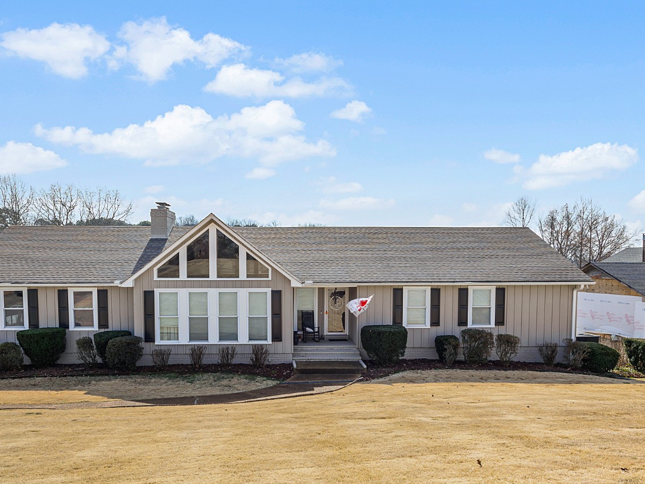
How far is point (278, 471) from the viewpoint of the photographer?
669 centimetres

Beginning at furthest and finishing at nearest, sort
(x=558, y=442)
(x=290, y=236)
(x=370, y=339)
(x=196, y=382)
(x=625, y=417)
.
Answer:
(x=290, y=236) > (x=370, y=339) > (x=196, y=382) > (x=625, y=417) > (x=558, y=442)

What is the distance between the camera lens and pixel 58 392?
46.1ft

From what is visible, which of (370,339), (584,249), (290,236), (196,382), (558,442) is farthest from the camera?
(584,249)

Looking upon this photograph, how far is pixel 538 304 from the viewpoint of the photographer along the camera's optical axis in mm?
19886

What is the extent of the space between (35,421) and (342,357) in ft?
33.9

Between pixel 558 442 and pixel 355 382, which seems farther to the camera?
pixel 355 382

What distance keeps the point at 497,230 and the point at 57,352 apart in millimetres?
18559

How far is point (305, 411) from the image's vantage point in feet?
37.4

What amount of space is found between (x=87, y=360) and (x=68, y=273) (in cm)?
334

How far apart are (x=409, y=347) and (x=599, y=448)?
447 inches

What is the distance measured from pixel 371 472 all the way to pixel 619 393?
404 inches

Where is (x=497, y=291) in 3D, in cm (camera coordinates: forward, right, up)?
(1974, 636, -189)

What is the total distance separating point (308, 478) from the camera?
21.0 feet

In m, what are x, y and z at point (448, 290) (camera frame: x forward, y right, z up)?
(19.50, 4.52, -1.82)

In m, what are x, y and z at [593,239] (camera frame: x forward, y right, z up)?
(62.10, 30.31, 0.01)

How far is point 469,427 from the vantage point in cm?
933

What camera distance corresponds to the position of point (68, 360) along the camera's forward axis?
17826 millimetres

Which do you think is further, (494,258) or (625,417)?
(494,258)

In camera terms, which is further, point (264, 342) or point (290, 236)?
point (290, 236)

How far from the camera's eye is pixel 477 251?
21838 millimetres

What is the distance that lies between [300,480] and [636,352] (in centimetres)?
1770

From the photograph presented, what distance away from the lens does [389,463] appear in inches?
277
